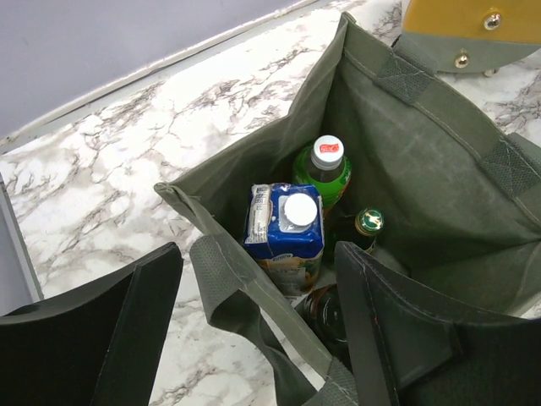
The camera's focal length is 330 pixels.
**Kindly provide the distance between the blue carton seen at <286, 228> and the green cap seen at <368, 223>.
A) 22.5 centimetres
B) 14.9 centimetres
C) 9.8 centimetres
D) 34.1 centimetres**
C

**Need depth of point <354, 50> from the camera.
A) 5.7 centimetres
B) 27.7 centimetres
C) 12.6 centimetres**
B

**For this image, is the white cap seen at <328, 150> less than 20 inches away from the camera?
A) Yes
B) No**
A

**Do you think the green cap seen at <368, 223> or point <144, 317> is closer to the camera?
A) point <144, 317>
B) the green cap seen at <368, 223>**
A

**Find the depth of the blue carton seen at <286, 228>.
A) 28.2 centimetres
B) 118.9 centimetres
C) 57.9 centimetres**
A

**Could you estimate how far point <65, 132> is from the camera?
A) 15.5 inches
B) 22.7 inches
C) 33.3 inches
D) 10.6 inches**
B

